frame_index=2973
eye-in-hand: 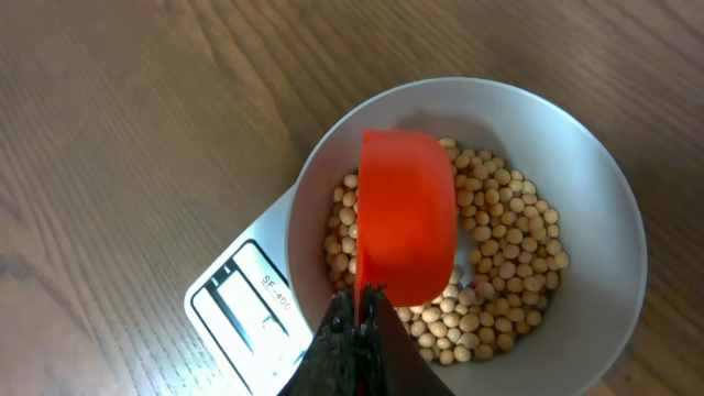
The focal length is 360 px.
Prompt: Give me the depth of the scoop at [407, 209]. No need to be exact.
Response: Its depth is about 10 cm.

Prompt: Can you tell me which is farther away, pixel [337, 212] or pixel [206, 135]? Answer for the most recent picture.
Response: My answer is pixel [206, 135].

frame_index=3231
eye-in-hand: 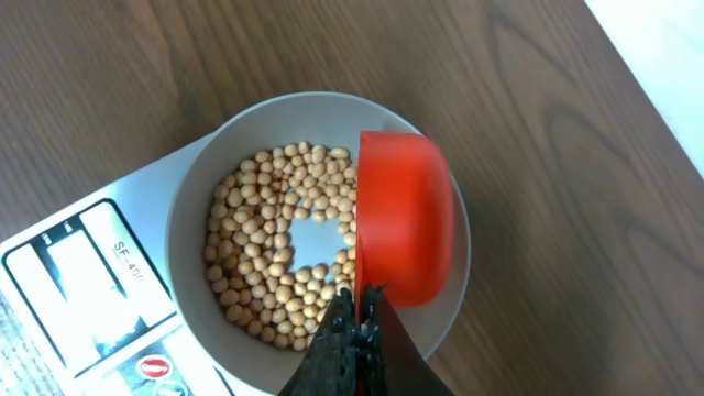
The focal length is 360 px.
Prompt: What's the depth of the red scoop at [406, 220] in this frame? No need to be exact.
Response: The depth is 10 cm.

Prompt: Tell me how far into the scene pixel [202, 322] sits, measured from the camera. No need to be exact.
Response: About 13 cm from the camera.

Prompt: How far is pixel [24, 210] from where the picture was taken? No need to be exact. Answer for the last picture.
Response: The depth is 18 cm.

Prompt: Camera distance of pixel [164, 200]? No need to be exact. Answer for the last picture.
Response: 18 cm or so.

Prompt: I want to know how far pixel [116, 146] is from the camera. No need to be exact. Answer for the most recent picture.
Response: That's 20 cm.

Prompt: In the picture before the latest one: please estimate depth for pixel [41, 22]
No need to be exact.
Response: I'd say 30 cm.

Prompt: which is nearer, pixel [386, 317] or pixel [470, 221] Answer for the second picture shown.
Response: Should be pixel [386, 317].

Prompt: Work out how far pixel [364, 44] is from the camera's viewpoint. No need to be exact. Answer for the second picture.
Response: About 25 cm.

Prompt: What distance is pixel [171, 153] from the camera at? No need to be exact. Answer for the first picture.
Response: 25 cm from the camera.

